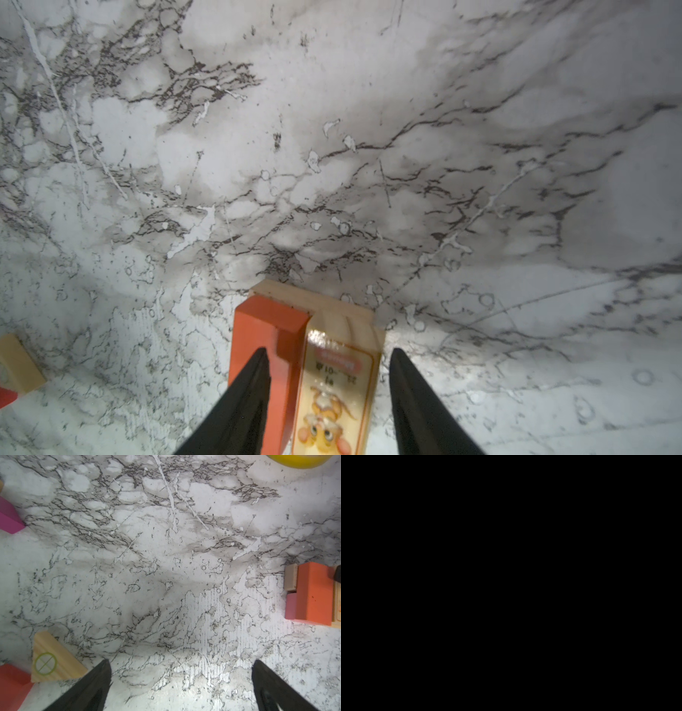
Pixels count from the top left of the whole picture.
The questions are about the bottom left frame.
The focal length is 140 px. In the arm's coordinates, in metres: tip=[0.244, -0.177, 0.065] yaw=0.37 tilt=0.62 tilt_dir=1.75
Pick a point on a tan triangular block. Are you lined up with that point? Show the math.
Tan triangular block: at (51, 661)
Spot straight below the gripper: (171, 645)
Gap right in the image ≈ -0.109 m
Gap up in the image ≈ -0.005 m
Image right, in the arm's axes = (cos(yaw), sin(yaw)) = (cos(0.37), sin(0.37)) = (0.932, 0.362)
Image up, in the arm's axes = (-sin(yaw), cos(yaw)) = (-0.362, 0.932)
Move = gap right × image right + gap up × image up = -0.109 × (0.932, 0.362) + (-0.005) × (-0.362, 0.932) = (-0.100, -0.044) m
Goal = tip + move = (0.244, -0.177) + (-0.100, -0.044) = (0.144, -0.221) m
Length of the move = √((-0.100)² + (-0.044)²) = 0.109 m
Lined up (within 0.02 m)? 0.109 ≥ 0.02, so no
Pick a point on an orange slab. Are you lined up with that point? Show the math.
Orange slab: at (314, 592)
Spot straight below the gripper: (171, 645)
Gap right in the image ≈ 0.149 m
Gap up in the image ≈ 0.053 m
Image right, in the arm's axes = (cos(yaw), sin(yaw)) = (cos(0.37), sin(0.37)) = (0.932, 0.362)
Image up, in the arm's axes = (-sin(yaw), cos(yaw)) = (-0.362, 0.932)
Move = gap right × image right + gap up × image up = 0.149 × (0.932, 0.362) + 0.053 × (-0.362, 0.932) = (0.120, 0.103) m
Goal = tip + move = (0.244, -0.177) + (0.120, 0.103) = (0.364, -0.074) m
Length of the move = √(0.120² + 0.103²) = 0.158 m
Lined up (within 0.02 m)? 0.158 ≥ 0.02, so no
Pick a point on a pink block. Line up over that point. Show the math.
Pink block: at (291, 606)
Spot straight below the gripper: (171, 645)
Gap right in the image ≈ 0.141 m
Gap up in the image ≈ 0.039 m
Image right, in the arm's axes = (cos(yaw), sin(yaw)) = (cos(0.37), sin(0.37)) = (0.932, 0.362)
Image up, in the arm's axes = (-sin(yaw), cos(yaw)) = (-0.362, 0.932)
Move = gap right × image right + gap up × image up = 0.141 × (0.932, 0.362) + 0.039 × (-0.362, 0.932) = (0.117, 0.087) m
Goal = tip + move = (0.244, -0.177) + (0.117, 0.087) = (0.361, -0.090) m
Length of the move = √(0.117² + 0.087²) = 0.146 m
Lined up to begin with (within 0.02 m)? 0.146 ≥ 0.02, so no
